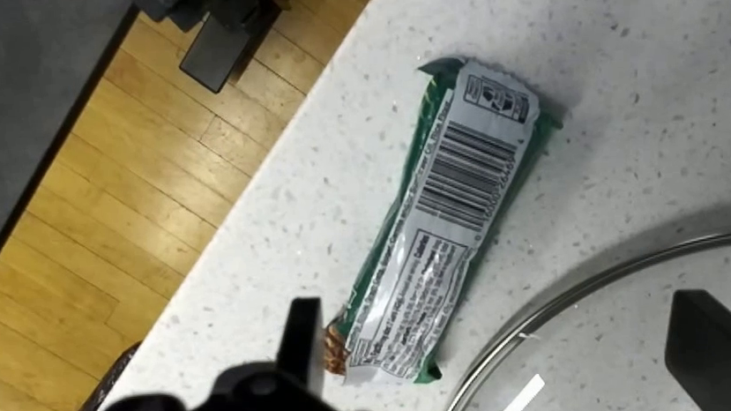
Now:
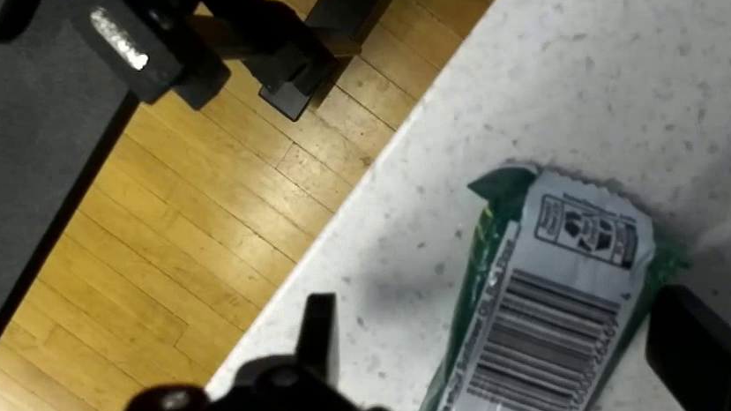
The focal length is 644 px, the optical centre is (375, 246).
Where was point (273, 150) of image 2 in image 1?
[196, 123]
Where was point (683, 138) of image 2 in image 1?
[540, 32]
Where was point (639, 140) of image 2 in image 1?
[512, 34]
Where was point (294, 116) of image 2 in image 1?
[215, 89]
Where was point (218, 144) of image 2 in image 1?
[139, 119]
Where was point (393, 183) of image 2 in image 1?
[346, 73]
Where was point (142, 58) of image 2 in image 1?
out of view
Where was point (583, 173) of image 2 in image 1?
[477, 59]
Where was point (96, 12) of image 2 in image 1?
out of view
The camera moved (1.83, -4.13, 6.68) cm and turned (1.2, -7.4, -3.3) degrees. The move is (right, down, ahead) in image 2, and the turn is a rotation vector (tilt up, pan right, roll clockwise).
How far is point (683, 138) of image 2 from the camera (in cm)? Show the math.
In image 1: (540, 32)
Lens distortion: small
Corrected for the turn = (540, 32) rotated by (-1.2, 7.4, 3.3) degrees = (643, 50)
Shift in y = 50 - 138 = -88 px
Pixels from centre = 50 - 246 = -196 px
Depth = (focal length * move down - pixels from centre * move ahead) / shift = (644 * (-4.13) - (-196) * 6.68) / (-88) = (-2659.72 - (-1309.28)) / (-88) = -1350.44 / (-88) = 15.3 cm
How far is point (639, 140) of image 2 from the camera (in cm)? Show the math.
In image 1: (512, 34)
Lens distortion: small
Corrected for the turn = (512, 34) rotated by (-1.2, 7.4, 3.3) degrees = (613, 52)
Shift in y = 52 - 140 = -88 px
Pixels from centre = 52 - 246 = -194 px
Depth = (focal length * move down - pixels from centre * move ahead) / shift = (644 * (-4.13) - (-194) * 6.68) / (-88) = (-2659.72 - (-1295.92)) / (-88) = -1363.8 / (-88) = 15.5 cm
